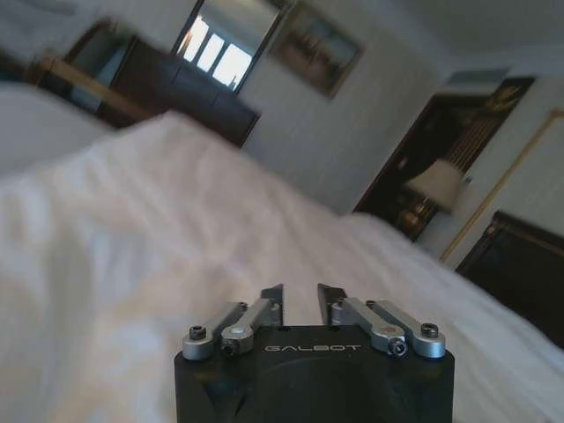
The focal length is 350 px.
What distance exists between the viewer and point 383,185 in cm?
389.4

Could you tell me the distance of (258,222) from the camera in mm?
736

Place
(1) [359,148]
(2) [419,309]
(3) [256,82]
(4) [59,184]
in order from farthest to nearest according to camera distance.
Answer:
(1) [359,148]
(3) [256,82]
(2) [419,309]
(4) [59,184]

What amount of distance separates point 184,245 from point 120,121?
2800 millimetres

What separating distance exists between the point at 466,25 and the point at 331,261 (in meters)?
3.259

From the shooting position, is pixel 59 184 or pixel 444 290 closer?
pixel 59 184

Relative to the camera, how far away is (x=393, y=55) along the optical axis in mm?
3600

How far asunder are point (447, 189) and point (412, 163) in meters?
1.289

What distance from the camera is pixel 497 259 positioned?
221.4 cm

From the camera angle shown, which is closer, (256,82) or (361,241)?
(361,241)

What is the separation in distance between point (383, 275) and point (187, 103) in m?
2.463

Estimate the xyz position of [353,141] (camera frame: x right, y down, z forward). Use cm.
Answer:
(77.3, -83.1, 382.6)

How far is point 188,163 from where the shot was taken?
0.884 metres

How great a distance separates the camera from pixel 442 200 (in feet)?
8.470

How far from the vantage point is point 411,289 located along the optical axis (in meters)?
1.002

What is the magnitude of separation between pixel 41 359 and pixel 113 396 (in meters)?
0.052

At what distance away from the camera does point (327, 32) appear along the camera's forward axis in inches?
133.18

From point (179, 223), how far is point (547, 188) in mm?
2505

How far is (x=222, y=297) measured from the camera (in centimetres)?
38.9

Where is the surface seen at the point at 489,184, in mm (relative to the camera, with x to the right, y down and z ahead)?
(1545, -243, 2594)

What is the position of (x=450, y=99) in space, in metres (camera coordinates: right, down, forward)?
(1.700, -1.199, 3.515)

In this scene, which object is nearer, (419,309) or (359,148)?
(419,309)

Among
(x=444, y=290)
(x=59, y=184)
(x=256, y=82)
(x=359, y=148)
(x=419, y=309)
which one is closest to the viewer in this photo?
(x=59, y=184)
